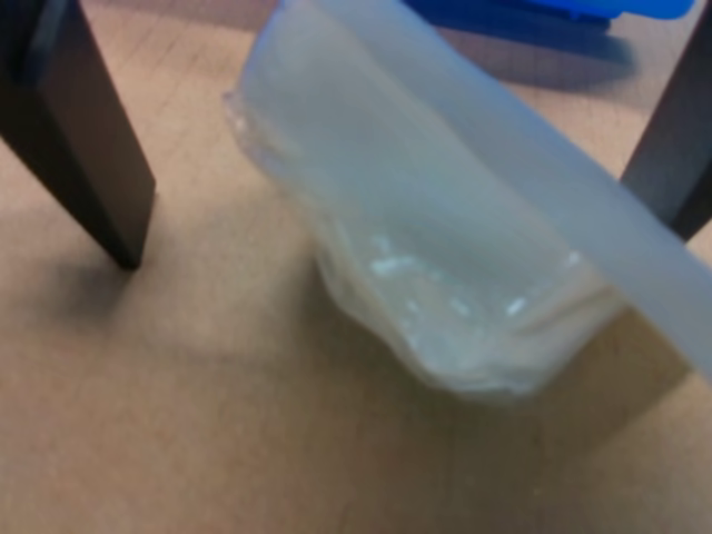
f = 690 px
From the camera's point of view, which is nearer: point (96, 404) or point (238, 96)? Point (96, 404).
camera to point (671, 395) distance pls Roughly 11.1 centimeters.
I want to know how far point (612, 403) is from the camera. Roughly 10.8 centimeters.
I'm checking: point (9, 510) further than 5 centimeters from the camera? Yes.
I want to know how far point (218, 154) is from the camera. Roughly 13.3 centimeters.
distance camera point (203, 42) Roughly 15.9 centimeters.
